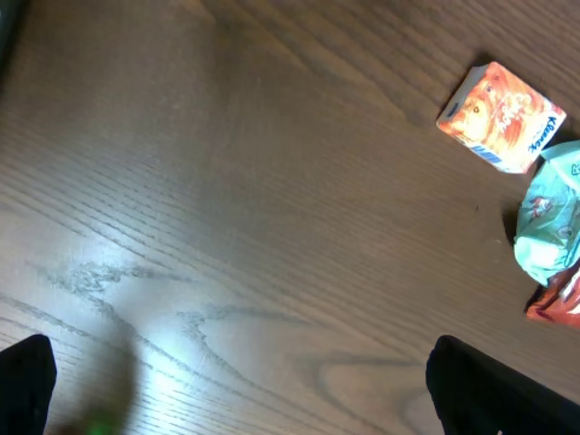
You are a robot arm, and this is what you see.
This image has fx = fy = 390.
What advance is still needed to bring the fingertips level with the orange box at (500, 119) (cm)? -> It's 21.5 centimeters.
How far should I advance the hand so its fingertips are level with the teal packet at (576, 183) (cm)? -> The teal packet at (576, 183): 20.5 centimeters.
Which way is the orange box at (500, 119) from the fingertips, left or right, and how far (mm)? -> About 190 millimeters to the right, I think.
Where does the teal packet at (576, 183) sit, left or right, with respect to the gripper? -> Right, as far as I can tell.
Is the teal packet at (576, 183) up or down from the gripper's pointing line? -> Move the gripper down.
